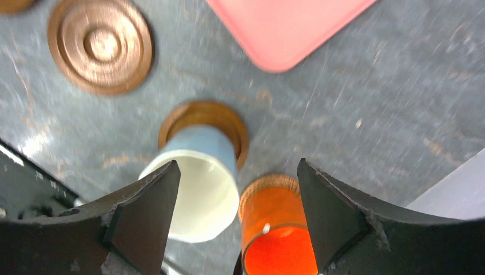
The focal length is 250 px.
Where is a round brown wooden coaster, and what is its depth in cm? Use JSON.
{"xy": [98, 34], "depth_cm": 26.4}
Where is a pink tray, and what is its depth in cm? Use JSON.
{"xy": [280, 28], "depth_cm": 27.1}
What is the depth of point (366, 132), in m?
0.314
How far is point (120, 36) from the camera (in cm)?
26.4
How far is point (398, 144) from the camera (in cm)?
32.0
